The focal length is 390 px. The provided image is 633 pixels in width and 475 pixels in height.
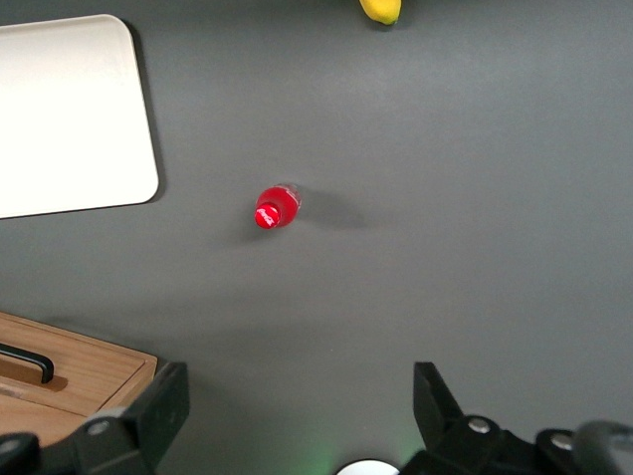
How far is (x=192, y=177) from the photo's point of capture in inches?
23.32

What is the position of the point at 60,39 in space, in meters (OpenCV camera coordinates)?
(-0.372, -0.288, 0.555)

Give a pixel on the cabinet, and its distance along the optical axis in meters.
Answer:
(88, 361), 0.594 meters

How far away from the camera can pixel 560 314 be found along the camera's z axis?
63.0 cm

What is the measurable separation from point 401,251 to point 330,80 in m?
0.28

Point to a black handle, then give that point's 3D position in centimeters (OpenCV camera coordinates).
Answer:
(35, 357), at (-39.4, 16.9, 53.7)

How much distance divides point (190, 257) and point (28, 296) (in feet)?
0.93

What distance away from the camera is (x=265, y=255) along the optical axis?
615 mm

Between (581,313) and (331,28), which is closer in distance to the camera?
(331,28)

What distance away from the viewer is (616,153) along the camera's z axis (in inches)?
22.79

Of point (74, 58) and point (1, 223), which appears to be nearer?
point (74, 58)

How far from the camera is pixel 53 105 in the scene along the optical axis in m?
0.57

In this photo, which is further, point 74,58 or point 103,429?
point 74,58

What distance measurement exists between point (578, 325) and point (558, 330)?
34 mm

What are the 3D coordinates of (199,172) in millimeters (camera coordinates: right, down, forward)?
(-180, -100, 591)

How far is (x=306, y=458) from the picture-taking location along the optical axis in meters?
0.69

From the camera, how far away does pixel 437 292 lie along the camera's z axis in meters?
0.62

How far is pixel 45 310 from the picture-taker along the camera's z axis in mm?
641

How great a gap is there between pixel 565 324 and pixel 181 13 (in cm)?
77.5
